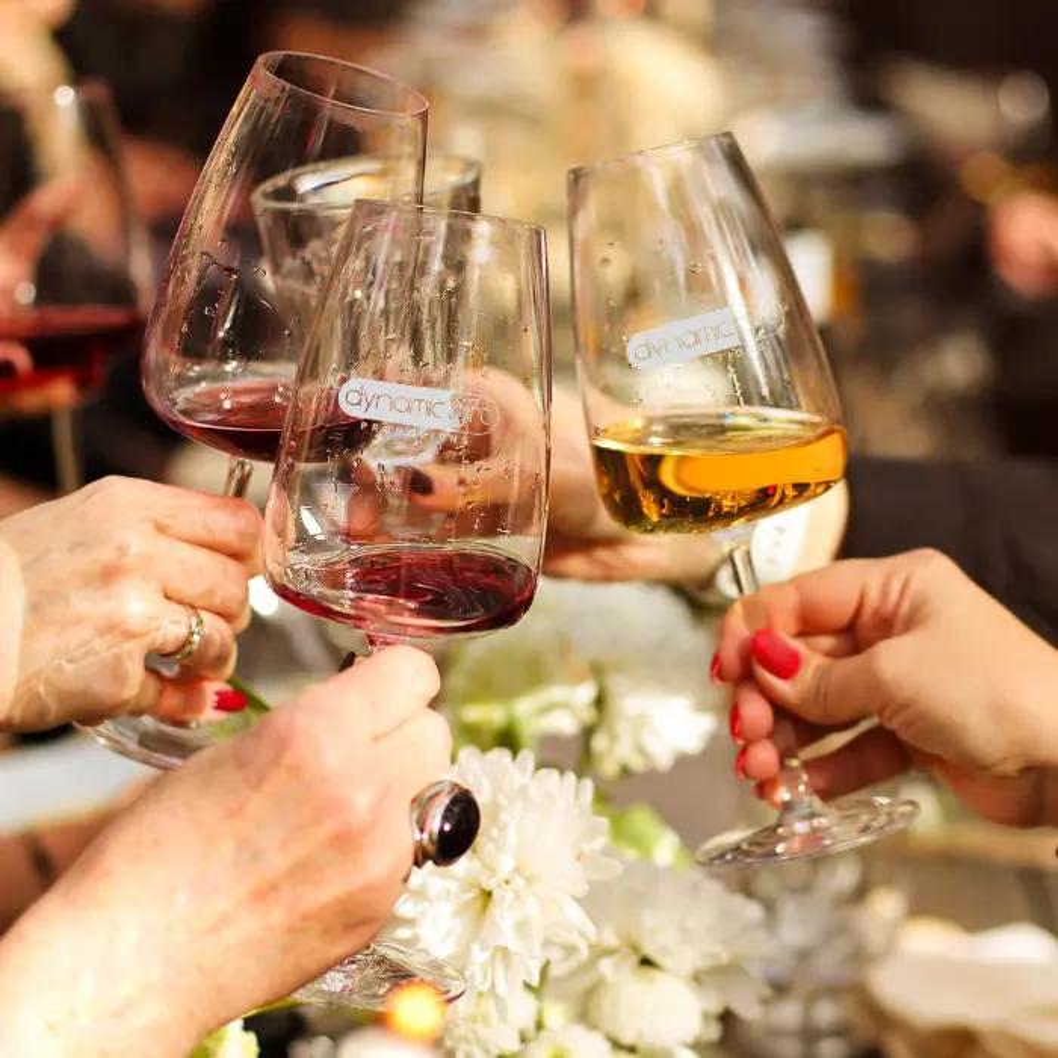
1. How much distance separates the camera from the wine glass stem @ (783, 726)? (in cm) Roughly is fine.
Approximately 80 cm.
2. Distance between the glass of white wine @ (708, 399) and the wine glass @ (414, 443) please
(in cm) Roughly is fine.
roughly 14 cm
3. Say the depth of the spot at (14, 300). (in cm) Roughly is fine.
Around 103 cm.
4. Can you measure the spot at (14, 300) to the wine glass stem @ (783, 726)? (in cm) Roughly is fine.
Roughly 44 cm in a straight line.
